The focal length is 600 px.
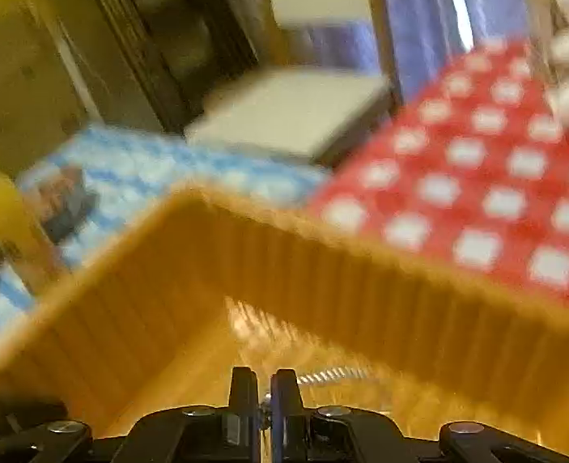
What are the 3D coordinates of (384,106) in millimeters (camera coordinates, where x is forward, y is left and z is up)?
(1443, -242, 303)

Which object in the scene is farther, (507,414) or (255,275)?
(255,275)

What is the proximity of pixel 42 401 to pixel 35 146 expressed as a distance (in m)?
1.31

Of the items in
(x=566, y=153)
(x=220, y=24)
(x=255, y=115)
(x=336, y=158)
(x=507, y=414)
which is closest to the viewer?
(x=507, y=414)

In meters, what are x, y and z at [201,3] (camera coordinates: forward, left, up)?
(2.143, 0.303, 0.850)

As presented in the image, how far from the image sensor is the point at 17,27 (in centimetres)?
135.1

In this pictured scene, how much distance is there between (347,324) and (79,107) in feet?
4.79

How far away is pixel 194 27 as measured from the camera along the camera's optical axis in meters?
2.14

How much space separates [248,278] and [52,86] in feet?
4.38

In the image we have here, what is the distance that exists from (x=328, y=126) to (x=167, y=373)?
3.426ft

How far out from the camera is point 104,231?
3.636 feet

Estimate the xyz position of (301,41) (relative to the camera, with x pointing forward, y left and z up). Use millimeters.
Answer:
(1817, -55, 586)

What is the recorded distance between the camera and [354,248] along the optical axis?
0.30 metres

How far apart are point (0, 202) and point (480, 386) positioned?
2.765ft

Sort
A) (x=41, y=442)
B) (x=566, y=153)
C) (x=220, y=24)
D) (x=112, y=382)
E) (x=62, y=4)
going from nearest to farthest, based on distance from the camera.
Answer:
(x=41, y=442)
(x=112, y=382)
(x=566, y=153)
(x=62, y=4)
(x=220, y=24)

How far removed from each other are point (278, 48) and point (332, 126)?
0.51 metres

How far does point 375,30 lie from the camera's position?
4.589 feet

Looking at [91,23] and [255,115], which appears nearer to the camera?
[255,115]

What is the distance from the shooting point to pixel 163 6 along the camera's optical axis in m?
2.04

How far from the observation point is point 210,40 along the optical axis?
2.20 metres

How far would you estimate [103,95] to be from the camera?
1.89m

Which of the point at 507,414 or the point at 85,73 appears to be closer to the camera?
the point at 507,414

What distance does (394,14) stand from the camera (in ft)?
5.31
